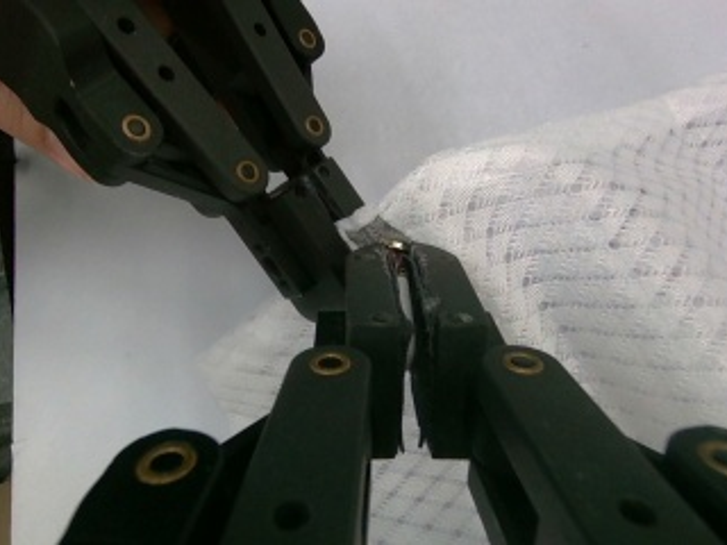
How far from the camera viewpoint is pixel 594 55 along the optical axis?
0.18m

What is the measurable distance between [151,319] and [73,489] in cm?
6.3

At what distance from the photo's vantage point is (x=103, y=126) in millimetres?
89

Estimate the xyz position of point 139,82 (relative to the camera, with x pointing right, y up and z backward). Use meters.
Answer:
(-0.042, 0.036, -0.093)

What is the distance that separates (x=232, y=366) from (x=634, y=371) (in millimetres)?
124

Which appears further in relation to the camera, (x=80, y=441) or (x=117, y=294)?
(x=117, y=294)

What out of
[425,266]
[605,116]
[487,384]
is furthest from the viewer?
[605,116]

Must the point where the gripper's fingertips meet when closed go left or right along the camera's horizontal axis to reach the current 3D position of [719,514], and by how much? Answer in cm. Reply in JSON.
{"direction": "right", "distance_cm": 2.4}

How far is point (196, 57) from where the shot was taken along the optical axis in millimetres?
120

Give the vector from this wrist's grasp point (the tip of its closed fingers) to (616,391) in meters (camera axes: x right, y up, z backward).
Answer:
(0.058, -0.026, -0.020)

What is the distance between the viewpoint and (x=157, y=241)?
0.676ft

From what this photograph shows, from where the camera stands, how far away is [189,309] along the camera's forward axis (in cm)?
18.6

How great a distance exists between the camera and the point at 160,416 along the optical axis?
0.17 metres

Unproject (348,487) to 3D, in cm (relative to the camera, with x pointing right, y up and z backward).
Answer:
(-0.1, -2.1, -4.8)

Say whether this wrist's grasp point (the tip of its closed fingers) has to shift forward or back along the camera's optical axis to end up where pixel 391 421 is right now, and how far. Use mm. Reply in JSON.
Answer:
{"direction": "back", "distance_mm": 36}

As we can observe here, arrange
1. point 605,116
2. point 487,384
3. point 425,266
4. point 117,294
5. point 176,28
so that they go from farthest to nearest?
point 117,294 > point 605,116 > point 176,28 > point 425,266 > point 487,384

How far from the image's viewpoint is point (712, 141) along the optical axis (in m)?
0.15

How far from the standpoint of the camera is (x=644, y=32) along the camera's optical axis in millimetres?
180

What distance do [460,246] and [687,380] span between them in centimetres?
7.2

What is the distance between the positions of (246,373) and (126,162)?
92 millimetres

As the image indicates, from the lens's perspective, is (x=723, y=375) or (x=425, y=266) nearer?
(x=425, y=266)

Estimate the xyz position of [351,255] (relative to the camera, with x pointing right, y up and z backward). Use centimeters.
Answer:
(-0.3, 0.4, -11.1)

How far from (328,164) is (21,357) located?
164 millimetres

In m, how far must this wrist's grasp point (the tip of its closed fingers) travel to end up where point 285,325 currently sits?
0.07

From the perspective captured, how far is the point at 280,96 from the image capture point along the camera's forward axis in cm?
11.5

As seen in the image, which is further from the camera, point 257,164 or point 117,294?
point 117,294

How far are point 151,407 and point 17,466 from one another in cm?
5.7
